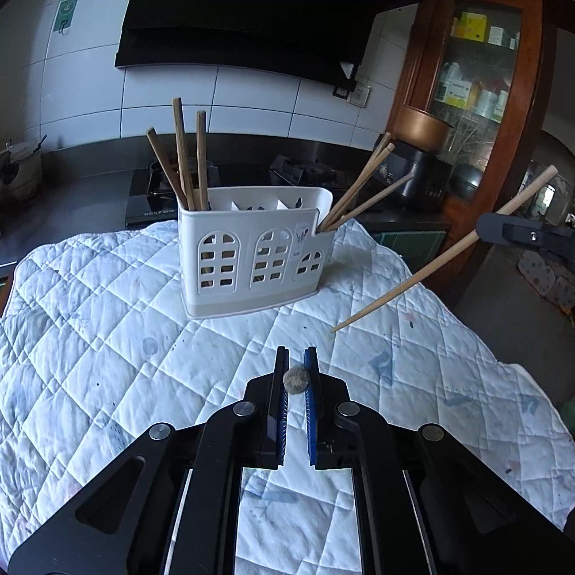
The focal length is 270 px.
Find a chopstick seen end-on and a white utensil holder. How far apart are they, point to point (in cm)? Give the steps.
Chopstick seen end-on: pixel (153, 136), depth: about 16.0 cm
White utensil holder: pixel (256, 252), depth: about 29.4 cm
Offset in the image plane: about 9.7 cm
Depth offset = 29.4 - 16.0 = 13.4 cm
Distance = sqrt(offset in the image plane^2 + depth offset^2) = sqrt(9.7^2 + 13.4^2) = 16.5 cm
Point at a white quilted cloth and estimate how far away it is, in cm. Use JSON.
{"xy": [99, 354], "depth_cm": 24.0}
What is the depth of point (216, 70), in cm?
69.4
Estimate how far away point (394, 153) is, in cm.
86.8
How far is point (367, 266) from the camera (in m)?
0.496
